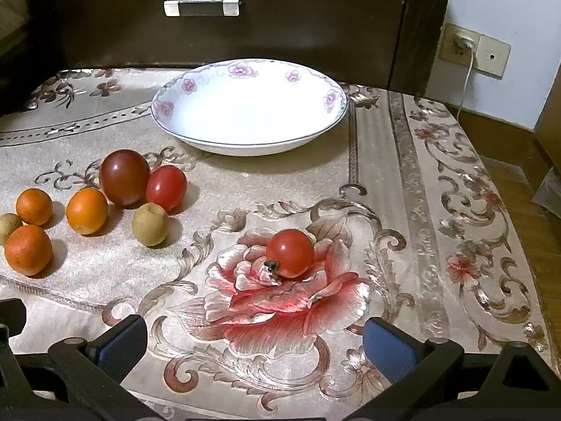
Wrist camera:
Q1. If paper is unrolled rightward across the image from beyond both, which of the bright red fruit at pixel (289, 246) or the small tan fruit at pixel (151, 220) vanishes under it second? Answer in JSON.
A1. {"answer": "the bright red fruit"}

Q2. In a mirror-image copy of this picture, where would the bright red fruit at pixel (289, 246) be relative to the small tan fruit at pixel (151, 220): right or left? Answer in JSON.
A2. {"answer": "left"}

